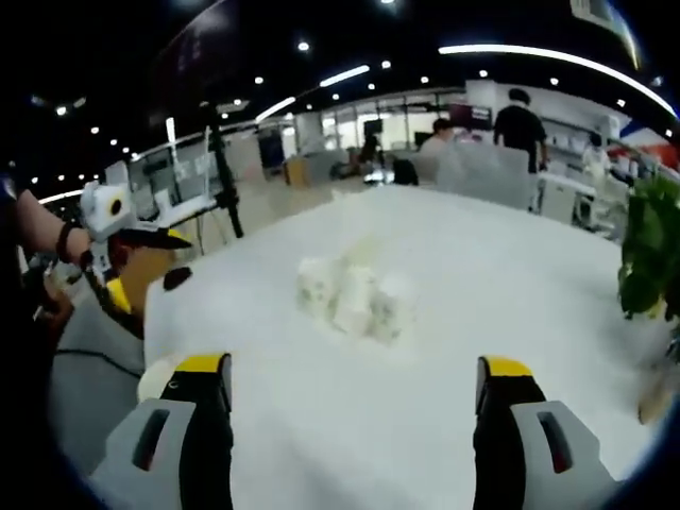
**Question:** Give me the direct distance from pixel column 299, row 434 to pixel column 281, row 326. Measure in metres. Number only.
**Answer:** 0.182

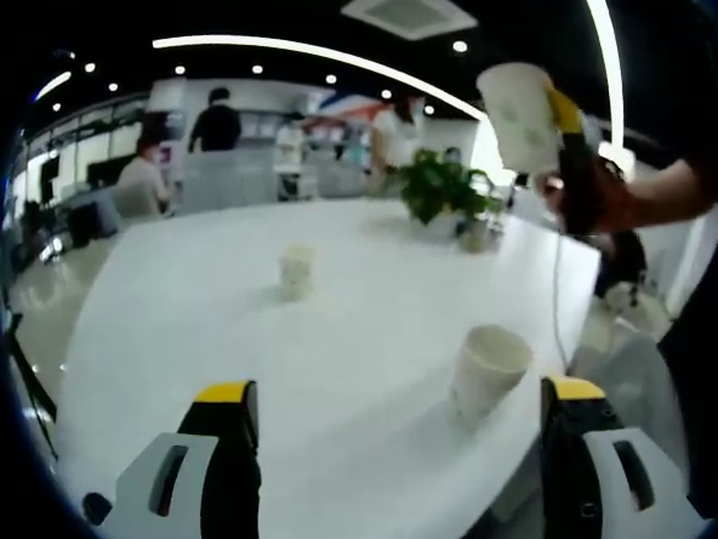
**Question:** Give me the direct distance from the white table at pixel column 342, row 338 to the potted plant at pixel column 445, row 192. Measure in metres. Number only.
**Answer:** 0.580

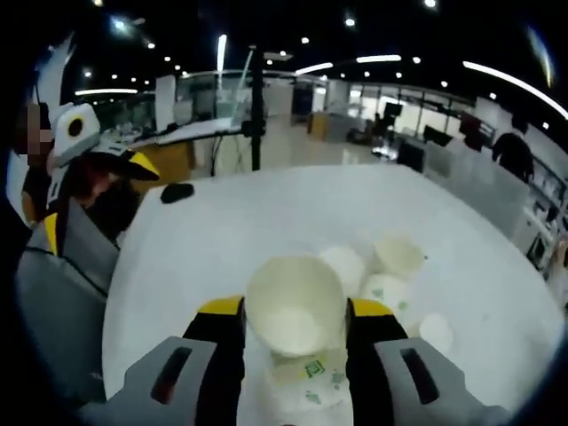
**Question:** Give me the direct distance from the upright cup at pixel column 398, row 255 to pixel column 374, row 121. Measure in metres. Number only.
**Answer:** 5.418

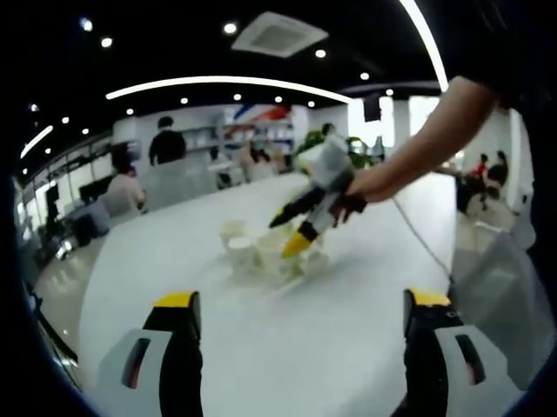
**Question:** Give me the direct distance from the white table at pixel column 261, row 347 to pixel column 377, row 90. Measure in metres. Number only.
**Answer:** 5.442

